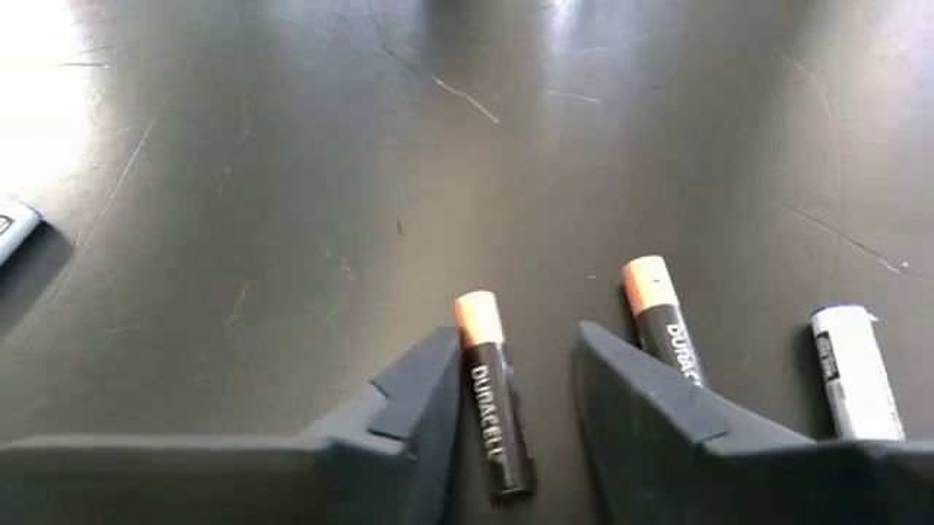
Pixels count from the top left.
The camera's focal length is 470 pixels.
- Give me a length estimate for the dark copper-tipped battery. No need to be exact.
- 4 centimeters
